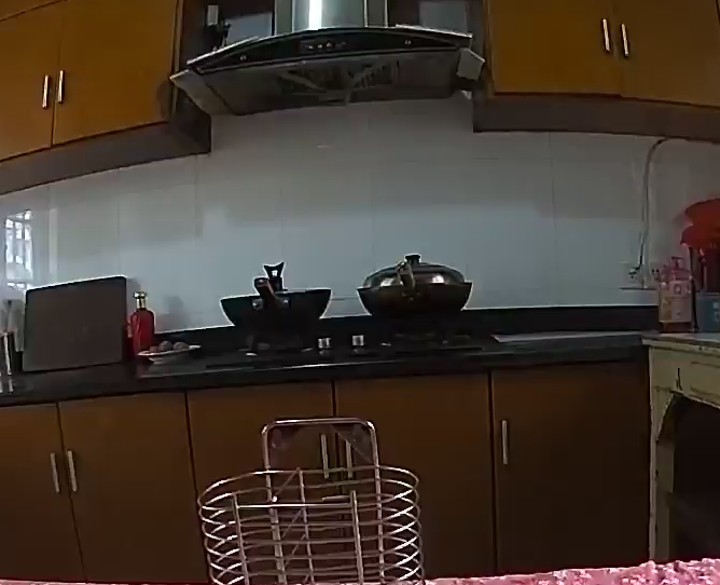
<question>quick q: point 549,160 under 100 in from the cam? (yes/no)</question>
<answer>yes</answer>
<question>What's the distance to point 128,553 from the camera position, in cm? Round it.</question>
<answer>161 cm or so.</answer>
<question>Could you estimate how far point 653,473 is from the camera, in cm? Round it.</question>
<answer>146 cm from the camera.</answer>
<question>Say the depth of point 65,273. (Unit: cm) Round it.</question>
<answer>Estimated at 226 cm.</answer>
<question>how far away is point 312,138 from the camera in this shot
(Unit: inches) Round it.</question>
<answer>Depth: 87 in.</answer>
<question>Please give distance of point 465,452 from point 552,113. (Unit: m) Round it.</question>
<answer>My estimate is 1.09 m.</answer>
